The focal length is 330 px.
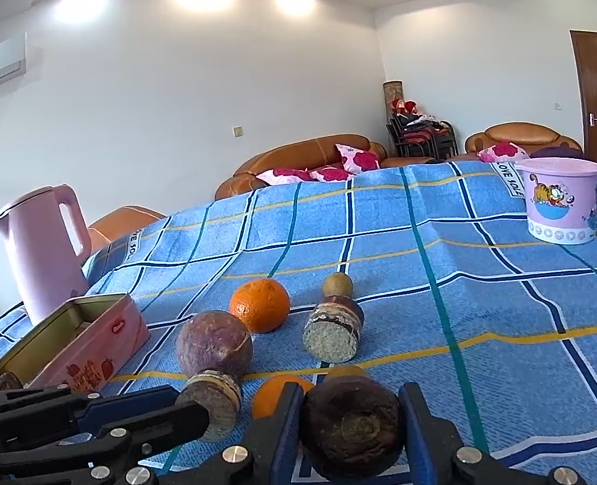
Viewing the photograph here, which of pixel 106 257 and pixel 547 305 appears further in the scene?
pixel 106 257

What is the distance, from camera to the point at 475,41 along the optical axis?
123.06 inches

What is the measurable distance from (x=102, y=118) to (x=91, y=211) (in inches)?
27.07

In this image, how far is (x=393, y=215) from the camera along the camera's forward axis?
40.7cm

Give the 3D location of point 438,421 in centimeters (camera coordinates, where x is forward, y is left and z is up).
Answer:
(8.0, -4.0, -5.2)

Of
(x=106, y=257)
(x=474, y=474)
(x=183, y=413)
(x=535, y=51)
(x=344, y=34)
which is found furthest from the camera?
(x=344, y=34)

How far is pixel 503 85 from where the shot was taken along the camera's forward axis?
3.092 metres

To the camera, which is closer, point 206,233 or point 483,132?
point 206,233

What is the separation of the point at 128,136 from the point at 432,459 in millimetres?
2659

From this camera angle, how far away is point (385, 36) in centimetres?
392.0

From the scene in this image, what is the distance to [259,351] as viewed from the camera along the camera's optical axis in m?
0.220

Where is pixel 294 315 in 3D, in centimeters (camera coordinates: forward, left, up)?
(25.4, 0.3, -5.7)

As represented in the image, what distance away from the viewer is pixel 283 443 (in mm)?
77

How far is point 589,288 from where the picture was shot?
0.179 meters

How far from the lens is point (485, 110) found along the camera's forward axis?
3360mm

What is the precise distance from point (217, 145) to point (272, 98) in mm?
772

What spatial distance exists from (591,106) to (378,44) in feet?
9.476
